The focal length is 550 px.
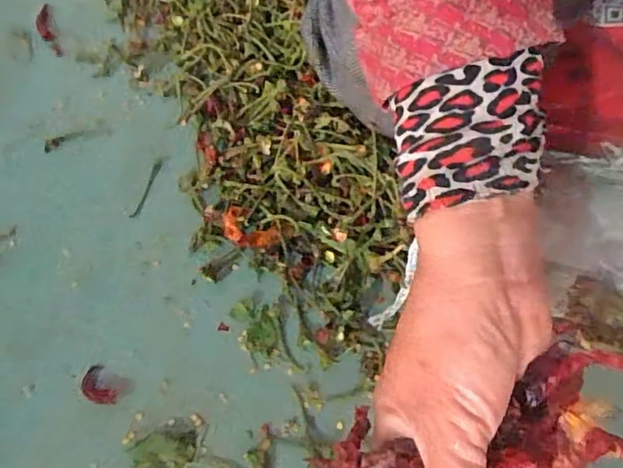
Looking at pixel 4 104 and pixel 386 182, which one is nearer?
pixel 386 182

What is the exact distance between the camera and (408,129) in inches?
9.31

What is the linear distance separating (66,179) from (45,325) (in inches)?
4.14

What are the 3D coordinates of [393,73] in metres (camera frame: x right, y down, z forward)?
(0.037, -0.073, 0.241)

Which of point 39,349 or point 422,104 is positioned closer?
point 422,104

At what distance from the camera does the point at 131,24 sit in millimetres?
450

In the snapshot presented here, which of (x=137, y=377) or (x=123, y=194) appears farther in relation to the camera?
(x=123, y=194)

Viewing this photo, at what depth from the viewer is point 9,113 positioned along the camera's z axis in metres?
0.410

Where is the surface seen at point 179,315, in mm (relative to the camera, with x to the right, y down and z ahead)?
(-80, 47, 347)

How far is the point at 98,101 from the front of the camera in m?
0.419

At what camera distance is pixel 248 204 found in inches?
14.50

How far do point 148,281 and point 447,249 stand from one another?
207 millimetres

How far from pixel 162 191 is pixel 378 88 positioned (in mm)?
191

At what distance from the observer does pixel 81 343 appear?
0.340 metres

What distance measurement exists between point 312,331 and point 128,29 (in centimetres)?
29.6

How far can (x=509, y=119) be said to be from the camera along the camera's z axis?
0.227 m

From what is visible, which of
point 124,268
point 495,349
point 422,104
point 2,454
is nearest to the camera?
point 495,349

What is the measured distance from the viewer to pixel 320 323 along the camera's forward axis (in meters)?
0.345

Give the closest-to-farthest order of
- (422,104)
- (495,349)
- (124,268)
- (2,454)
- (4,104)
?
(495,349) < (422,104) < (2,454) < (124,268) < (4,104)

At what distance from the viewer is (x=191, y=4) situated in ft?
1.482

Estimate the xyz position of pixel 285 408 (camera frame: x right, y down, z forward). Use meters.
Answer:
(-0.015, 0.095, 0.326)

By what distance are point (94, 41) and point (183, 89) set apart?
0.324 ft

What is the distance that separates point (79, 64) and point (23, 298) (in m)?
0.194
